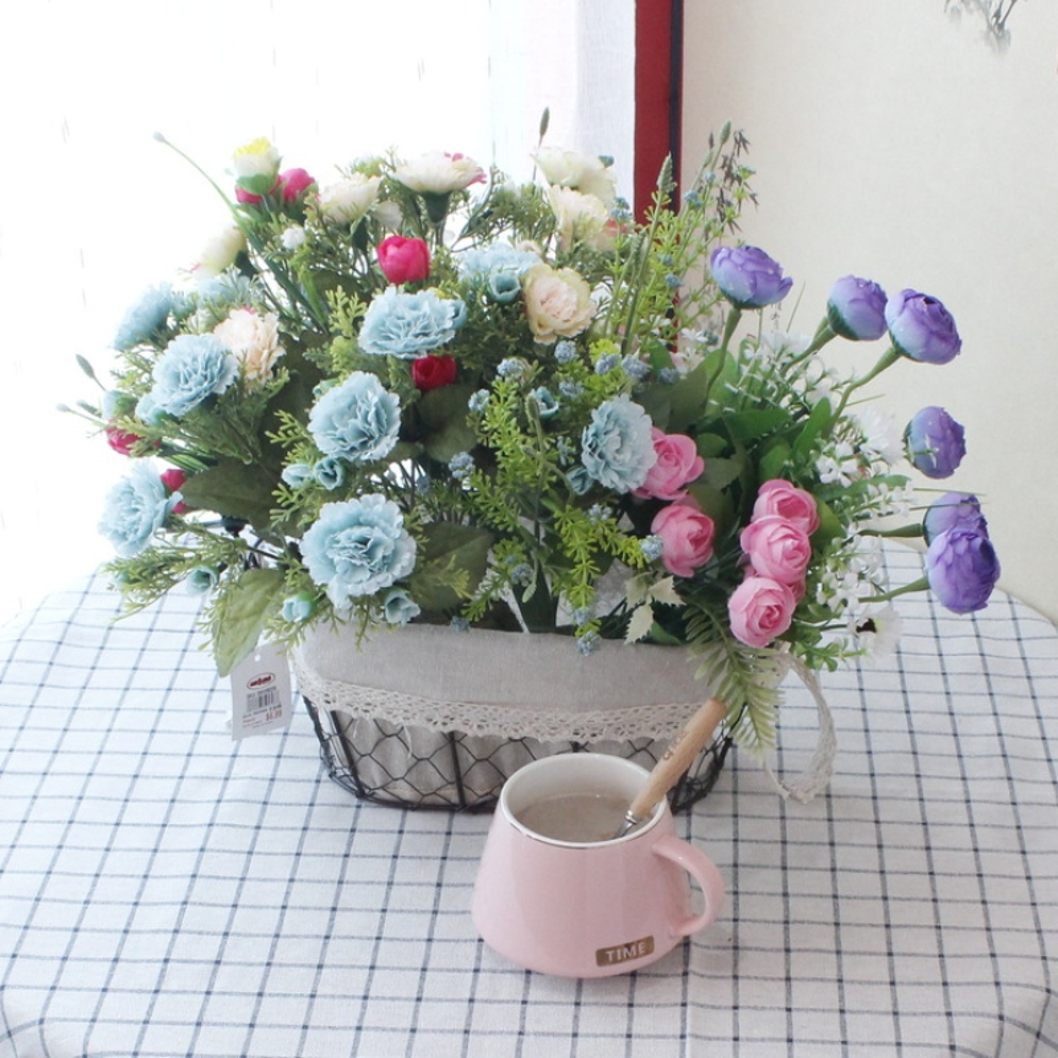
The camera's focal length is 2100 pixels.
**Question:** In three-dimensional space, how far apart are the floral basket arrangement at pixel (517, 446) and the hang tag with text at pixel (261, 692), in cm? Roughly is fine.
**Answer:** 27 cm.

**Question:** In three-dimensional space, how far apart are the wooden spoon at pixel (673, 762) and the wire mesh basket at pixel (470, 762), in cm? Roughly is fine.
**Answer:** 16 cm.

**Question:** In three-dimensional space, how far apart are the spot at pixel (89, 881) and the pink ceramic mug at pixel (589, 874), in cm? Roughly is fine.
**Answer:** 30 cm.

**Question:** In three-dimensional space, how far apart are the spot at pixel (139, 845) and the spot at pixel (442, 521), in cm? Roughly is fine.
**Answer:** 27 cm.

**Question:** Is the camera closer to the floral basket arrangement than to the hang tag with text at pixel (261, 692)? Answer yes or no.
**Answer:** Yes.

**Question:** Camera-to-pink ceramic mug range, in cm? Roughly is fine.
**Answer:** 108 cm.

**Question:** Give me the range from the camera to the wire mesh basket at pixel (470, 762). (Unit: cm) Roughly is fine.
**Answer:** 121 cm.

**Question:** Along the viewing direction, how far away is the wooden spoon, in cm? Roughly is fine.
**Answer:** 110 cm.

